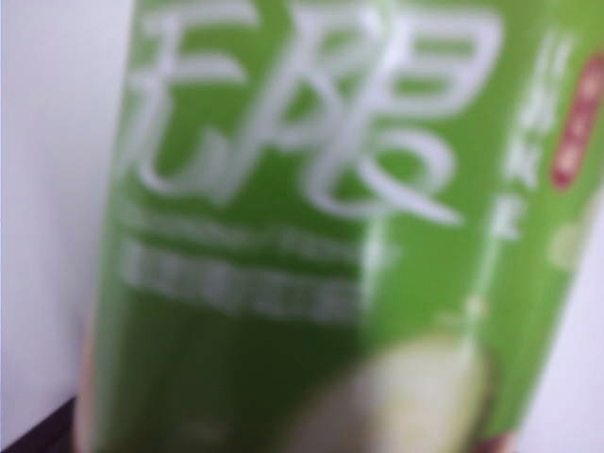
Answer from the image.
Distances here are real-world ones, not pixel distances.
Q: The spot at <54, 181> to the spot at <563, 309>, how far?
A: about 0.139 m
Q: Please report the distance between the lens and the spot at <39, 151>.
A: about 0.099 m
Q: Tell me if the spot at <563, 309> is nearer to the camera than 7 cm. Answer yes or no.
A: no
